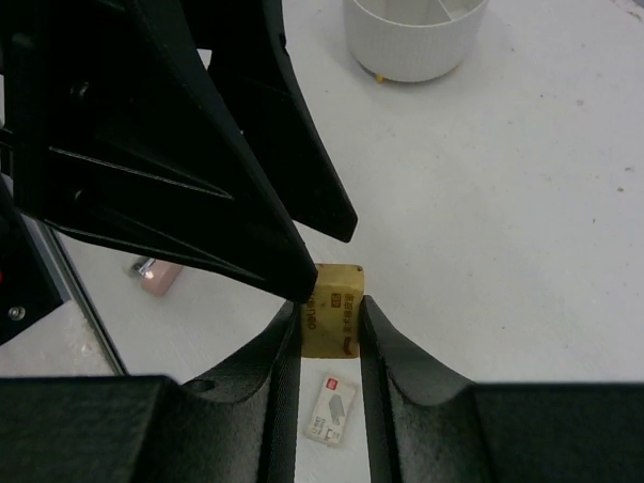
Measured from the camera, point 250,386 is 73 millimeters away.
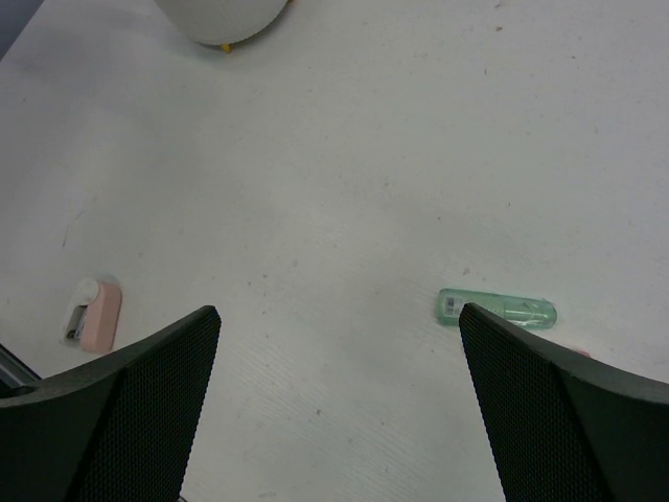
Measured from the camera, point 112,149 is 442 millimeters away.
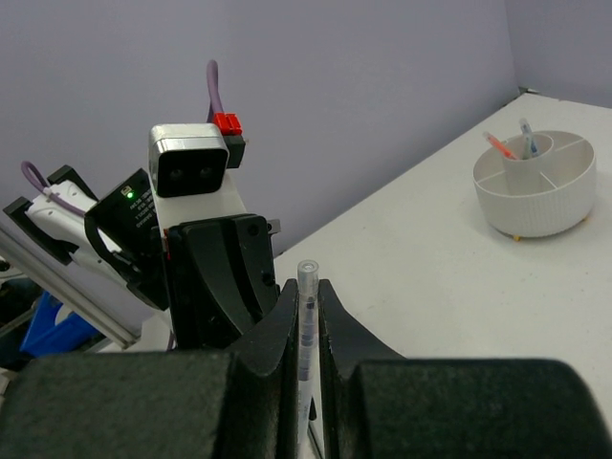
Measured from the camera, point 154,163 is 214 millimeters away.
